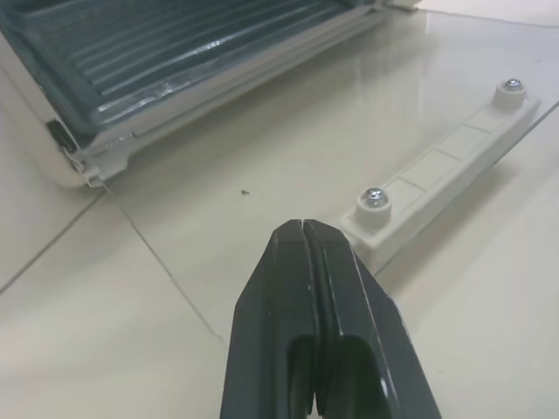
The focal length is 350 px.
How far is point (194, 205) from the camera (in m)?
0.174
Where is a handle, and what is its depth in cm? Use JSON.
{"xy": [447, 165], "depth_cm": 14.3}
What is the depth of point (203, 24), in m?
0.254
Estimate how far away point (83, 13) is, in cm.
25.7
